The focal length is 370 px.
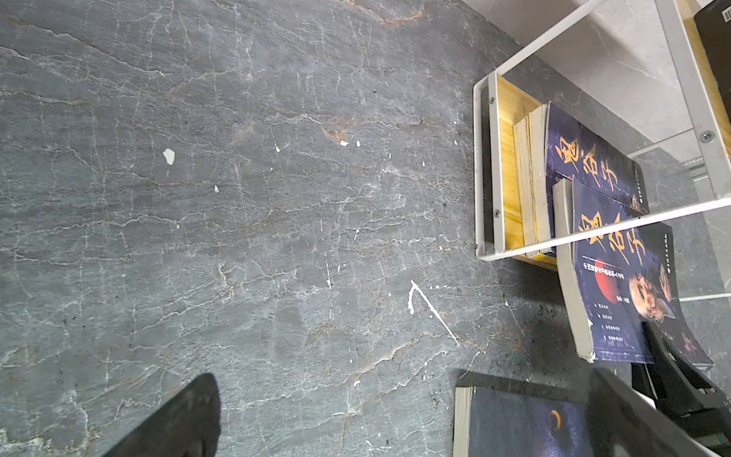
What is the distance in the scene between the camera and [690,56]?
8.46 inches

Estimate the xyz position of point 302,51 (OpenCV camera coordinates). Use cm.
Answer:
(-5.4, -14.5, 31.4)

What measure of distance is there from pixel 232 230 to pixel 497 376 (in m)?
0.253

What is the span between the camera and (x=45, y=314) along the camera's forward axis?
0.206 metres

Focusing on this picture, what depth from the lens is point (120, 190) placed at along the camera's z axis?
9.12 inches

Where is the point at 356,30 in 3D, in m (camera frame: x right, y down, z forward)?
(-0.007, -0.184, 0.351)

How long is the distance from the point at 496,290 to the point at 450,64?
24.4 centimetres

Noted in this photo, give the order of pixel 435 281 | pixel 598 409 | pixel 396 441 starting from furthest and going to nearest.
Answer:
1. pixel 435 281
2. pixel 396 441
3. pixel 598 409

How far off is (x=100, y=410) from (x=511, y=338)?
12.15 inches

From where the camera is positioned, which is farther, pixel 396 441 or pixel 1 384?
pixel 396 441

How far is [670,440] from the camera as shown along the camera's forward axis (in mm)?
70

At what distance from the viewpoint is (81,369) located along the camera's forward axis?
0.208 meters

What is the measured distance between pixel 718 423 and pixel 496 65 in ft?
1.310

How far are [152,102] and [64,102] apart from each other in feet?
0.141

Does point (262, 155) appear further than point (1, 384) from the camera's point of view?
Yes

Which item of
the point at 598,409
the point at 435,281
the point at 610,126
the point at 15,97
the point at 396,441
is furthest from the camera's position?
the point at 610,126

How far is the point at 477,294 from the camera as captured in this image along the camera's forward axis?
0.345m

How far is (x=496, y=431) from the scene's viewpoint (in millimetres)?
300

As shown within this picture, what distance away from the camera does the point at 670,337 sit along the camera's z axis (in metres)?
0.327

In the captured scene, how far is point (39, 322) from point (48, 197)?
0.199 ft

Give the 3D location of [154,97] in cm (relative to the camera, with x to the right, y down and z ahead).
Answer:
(-13.7, -8.2, 25.1)

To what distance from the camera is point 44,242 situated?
0.211 meters

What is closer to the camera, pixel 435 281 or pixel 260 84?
pixel 260 84
